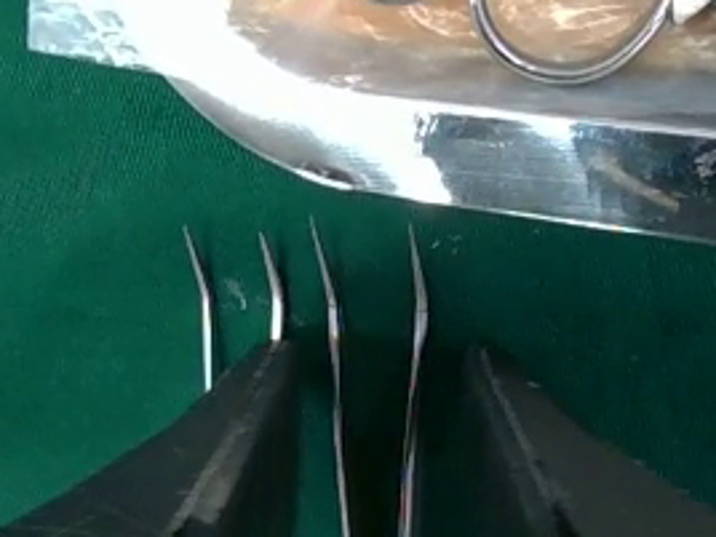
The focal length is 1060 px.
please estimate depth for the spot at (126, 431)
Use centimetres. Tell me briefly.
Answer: Depth: 16.6 cm.
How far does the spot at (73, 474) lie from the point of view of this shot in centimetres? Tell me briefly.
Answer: 17.2 cm.
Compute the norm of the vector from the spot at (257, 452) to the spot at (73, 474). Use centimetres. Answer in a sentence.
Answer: The distance is about 6.7 cm.
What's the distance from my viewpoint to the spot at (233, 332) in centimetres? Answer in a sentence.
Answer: Its depth is about 15.6 cm.
